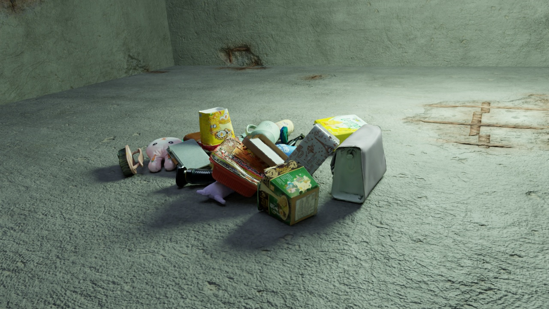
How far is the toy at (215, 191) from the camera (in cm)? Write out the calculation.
Opposite edges: (196, 190), (225, 203)
Actual span across the line of sight ≈ 8.1 cm
Span in pixels = sqrt((225 - 196)^2 + (203 - 190)^2) = 32 px
Focal length ≈ 390 px
Depth = focal length * actual span / span in pixels = 390 * 8.1 / 32 = 98.7 cm
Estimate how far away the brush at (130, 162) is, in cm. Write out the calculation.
Opposite edges: (127, 145), (127, 176)
Actual span across the line of sight ≈ 9.9 cm
Span in pixels = 176 - 145 = 31 px
Depth = focal length * actual span / span in pixels = 390 * 9.9 / 31 = 124.5 cm
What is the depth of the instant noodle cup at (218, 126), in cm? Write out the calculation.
Opposite edges: (213, 107), (213, 150)
Actual span across the line of sight ≈ 13.7 cm
Span in pixels = 150 - 107 = 43 px
Depth = focal length * actual span / span in pixels = 390 * 13.7 / 43 = 124.3 cm
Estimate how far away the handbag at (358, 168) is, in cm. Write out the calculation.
Opposite edges: (363, 125), (363, 202)
Actual span across the line of sight ≈ 19.5 cm
Span in pixels = 202 - 125 = 77 px
Depth = focal length * actual span / span in pixels = 390 * 19.5 / 77 = 98.8 cm
